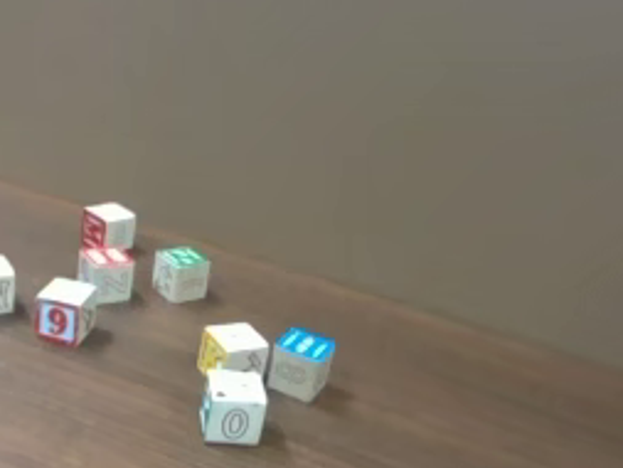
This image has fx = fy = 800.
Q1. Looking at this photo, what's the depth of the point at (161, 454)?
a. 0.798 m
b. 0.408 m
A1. b. 0.408 m

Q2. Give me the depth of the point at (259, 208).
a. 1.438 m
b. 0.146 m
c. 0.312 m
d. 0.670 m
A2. d. 0.670 m

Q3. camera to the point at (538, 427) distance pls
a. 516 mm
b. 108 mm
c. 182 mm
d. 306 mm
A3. a. 516 mm

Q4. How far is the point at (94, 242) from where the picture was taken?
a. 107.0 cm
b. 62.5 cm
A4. b. 62.5 cm

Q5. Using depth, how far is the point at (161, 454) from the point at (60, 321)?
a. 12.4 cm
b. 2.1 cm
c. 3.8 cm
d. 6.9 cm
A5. a. 12.4 cm

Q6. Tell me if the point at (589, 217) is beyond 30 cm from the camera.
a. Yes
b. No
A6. a. Yes

